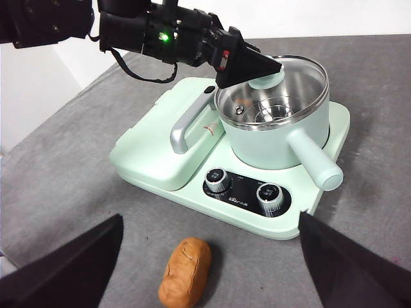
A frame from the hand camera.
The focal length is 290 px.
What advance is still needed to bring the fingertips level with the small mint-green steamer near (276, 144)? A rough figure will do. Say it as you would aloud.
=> Ten inches.
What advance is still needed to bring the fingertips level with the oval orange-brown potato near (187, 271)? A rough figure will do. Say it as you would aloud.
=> Seven inches.
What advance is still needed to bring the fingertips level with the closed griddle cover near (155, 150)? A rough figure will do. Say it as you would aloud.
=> Fourteen inches.
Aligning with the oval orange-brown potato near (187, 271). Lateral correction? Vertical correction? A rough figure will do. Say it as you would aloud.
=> One inch left, then eight inches down.
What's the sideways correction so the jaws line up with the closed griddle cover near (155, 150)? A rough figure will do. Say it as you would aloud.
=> Four inches left.
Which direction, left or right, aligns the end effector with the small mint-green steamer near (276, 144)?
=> Right.
